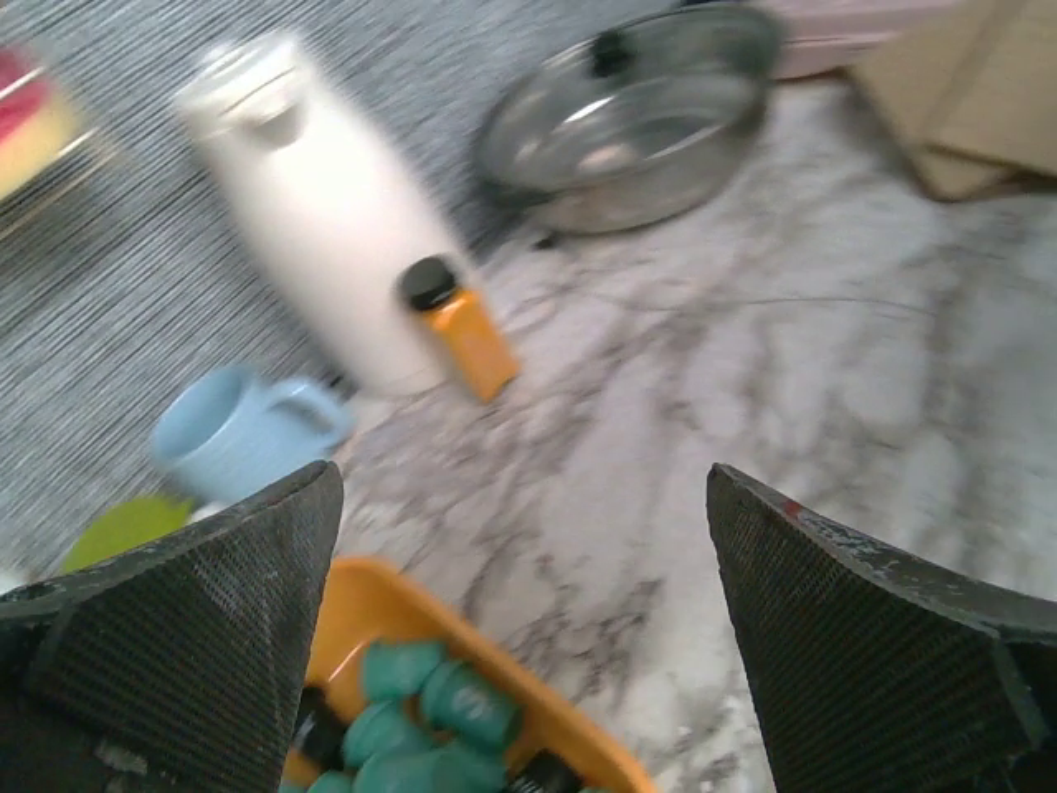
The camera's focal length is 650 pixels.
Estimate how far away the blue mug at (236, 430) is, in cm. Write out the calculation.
True span: about 11.7 cm
Edge pixels: (161, 468), (322, 388)
Span in pixels = sqrt((322 - 161)^2 + (468 - 388)^2) = 180 px
Distance = focal length * true span / span in pixels = 650 * 11.7 / 180 = 42.2 cm
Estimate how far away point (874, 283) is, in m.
0.414
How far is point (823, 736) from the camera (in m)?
0.089
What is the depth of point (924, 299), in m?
0.389
